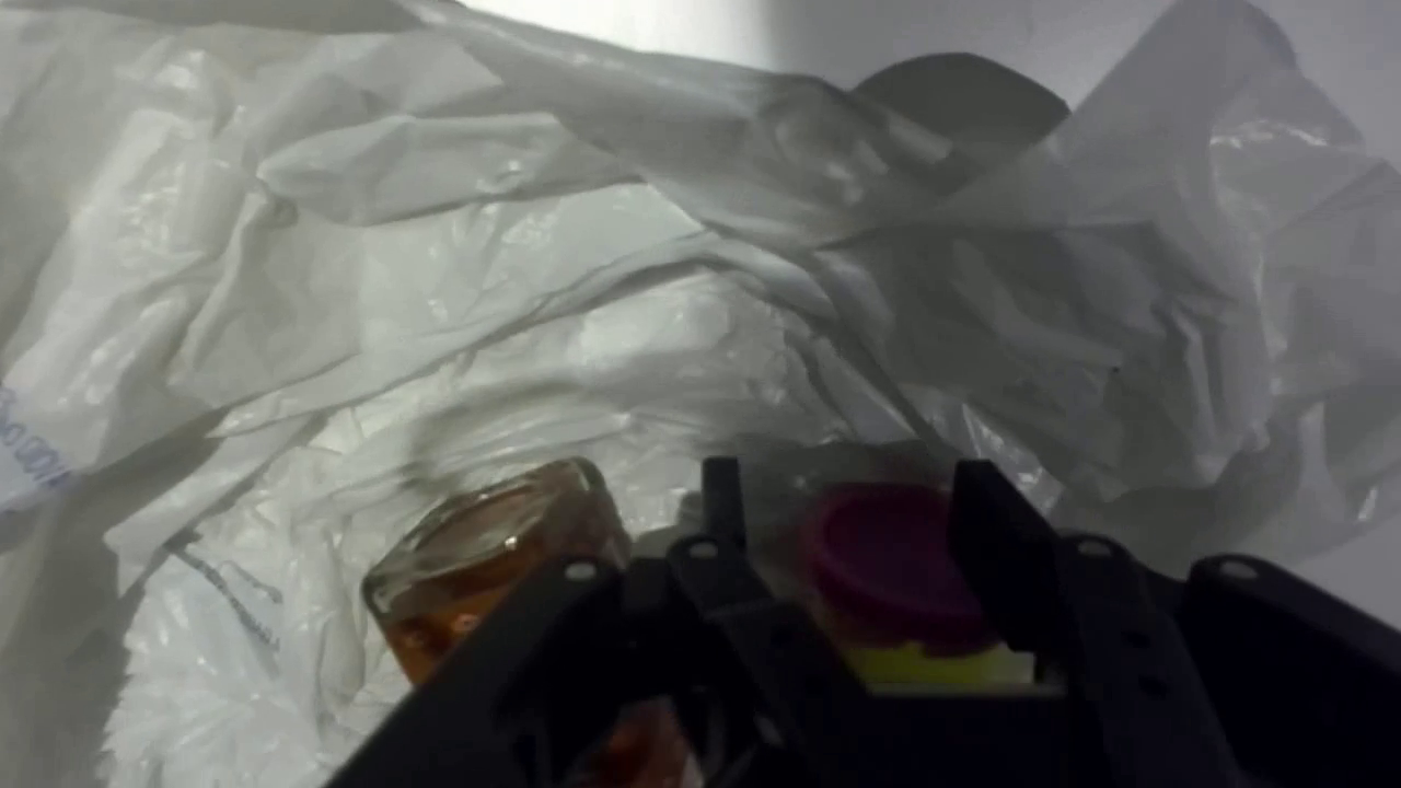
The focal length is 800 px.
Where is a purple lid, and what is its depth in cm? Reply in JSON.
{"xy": [888, 578], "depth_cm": 16.1}
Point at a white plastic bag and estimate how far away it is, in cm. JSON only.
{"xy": [416, 261], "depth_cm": 17.7}
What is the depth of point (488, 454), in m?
0.20
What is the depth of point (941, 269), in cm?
16.7
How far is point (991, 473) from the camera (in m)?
0.15
